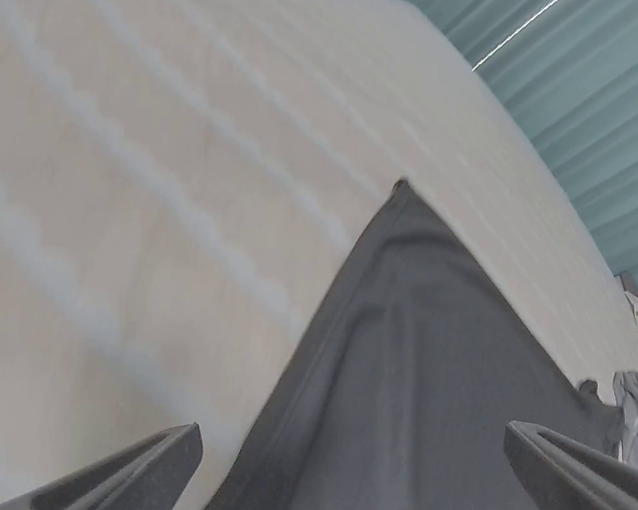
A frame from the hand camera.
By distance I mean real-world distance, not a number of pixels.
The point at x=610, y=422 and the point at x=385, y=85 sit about 25.4 inches from each other.
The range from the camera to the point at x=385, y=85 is 17.5 inches.
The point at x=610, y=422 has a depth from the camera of 15.0 inches.
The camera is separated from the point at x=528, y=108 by 48.2 inches.
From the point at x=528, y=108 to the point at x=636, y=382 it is 46.8 inches.
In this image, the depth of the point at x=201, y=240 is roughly 7.3 inches.
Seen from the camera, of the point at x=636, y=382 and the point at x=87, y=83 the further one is the point at x=636, y=382.
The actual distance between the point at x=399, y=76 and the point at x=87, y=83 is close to 18.0 inches.
